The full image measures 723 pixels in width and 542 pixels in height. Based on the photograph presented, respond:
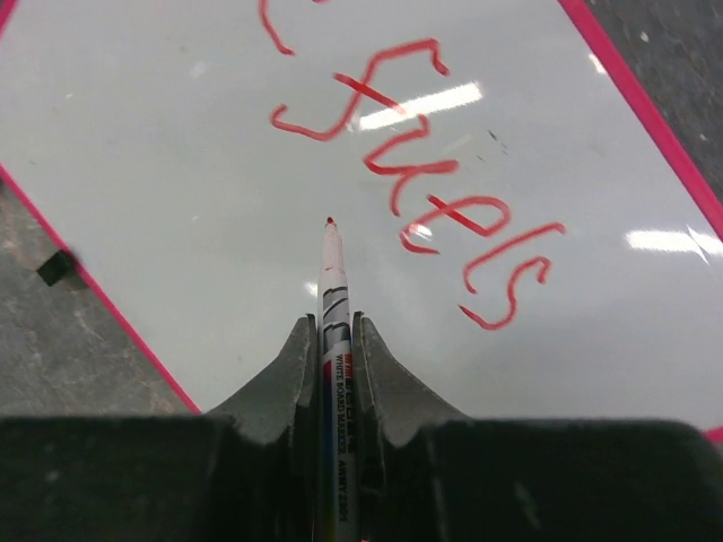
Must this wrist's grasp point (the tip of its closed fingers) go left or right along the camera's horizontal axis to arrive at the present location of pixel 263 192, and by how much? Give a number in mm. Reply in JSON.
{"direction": "left", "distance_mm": 38}

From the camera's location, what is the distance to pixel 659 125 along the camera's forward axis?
16.6 centimetres

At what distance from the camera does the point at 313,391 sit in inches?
3.97

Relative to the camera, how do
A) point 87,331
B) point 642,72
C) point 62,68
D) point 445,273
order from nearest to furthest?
point 445,273
point 62,68
point 87,331
point 642,72

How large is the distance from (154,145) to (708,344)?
0.255 meters

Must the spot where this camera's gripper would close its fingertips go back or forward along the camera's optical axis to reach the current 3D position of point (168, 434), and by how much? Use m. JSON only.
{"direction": "back", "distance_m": 0.115}

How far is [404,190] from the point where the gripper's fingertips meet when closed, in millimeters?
78

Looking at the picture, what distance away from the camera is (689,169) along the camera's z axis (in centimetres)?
16.8

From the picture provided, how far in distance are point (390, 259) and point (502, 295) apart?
1.96 inches

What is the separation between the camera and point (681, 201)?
0.565 ft

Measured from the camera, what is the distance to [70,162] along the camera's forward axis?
0.849 ft

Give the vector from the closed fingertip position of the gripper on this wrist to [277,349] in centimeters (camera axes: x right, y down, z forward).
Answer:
(-3.8, 2.4, 10.8)

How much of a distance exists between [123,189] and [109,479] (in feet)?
0.833

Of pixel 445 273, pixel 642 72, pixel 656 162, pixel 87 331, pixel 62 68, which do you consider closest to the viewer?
pixel 656 162

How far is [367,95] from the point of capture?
7.66 inches

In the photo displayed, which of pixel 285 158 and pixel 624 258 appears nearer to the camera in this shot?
pixel 624 258

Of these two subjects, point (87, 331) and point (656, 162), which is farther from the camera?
point (87, 331)

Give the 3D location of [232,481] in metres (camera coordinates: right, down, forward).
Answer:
(-0.012, 0.020, 0.045)

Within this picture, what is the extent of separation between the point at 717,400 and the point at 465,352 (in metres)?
0.097

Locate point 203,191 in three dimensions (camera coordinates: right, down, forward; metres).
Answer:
(-0.078, -0.039, 0.237)

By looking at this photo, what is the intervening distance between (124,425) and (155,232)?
243 mm

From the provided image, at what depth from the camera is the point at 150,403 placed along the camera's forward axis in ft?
1.034

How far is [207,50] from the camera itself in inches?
8.26

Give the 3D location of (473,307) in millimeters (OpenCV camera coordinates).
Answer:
(48, 16, 213)

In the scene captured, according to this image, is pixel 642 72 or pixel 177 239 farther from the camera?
pixel 642 72

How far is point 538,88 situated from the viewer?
17.4 cm

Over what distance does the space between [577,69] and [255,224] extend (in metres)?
0.148
